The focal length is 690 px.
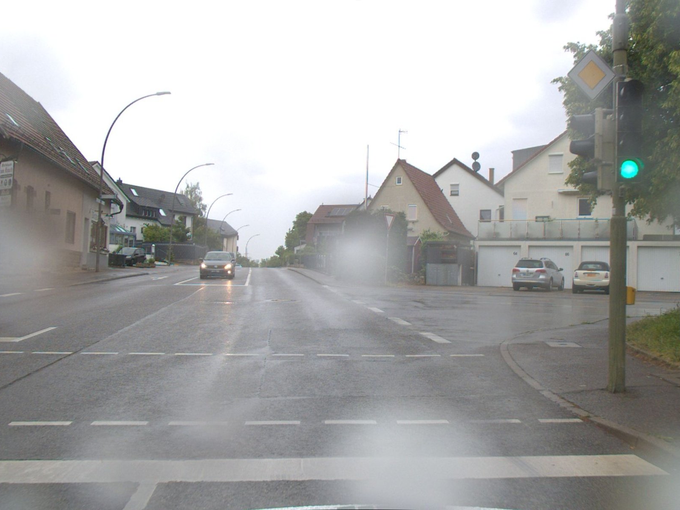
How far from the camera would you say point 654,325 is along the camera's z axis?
11114 millimetres

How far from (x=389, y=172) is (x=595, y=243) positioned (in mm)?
28902

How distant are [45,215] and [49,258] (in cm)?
226

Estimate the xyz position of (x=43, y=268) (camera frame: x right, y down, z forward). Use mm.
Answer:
(-14017, 604, 32756)

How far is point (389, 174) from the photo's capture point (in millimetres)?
62342

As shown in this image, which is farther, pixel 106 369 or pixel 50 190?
pixel 50 190

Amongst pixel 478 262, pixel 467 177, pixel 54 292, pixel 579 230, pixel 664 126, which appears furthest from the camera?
pixel 467 177

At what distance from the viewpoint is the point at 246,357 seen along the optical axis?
1013cm

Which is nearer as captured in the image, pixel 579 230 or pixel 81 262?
pixel 81 262

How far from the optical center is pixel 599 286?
100 feet

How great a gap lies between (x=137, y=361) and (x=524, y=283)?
24829 mm

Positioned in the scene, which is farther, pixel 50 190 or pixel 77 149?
pixel 77 149

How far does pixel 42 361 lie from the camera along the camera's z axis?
9.62m

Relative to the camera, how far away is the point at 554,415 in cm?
661

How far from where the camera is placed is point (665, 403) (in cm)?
689

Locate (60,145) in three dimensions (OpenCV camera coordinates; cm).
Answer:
(-1616, -602, 3998)

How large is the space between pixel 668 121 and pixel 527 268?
19.6 m

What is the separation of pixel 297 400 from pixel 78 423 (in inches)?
85.8

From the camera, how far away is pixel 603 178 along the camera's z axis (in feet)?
47.1

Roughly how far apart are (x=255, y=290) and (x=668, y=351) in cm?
1918

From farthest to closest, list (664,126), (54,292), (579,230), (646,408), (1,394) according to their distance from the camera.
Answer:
(579,230), (54,292), (664,126), (1,394), (646,408)

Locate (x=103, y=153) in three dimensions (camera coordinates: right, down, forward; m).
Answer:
(-13.32, -5.49, 39.05)

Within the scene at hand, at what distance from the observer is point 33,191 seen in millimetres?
30639
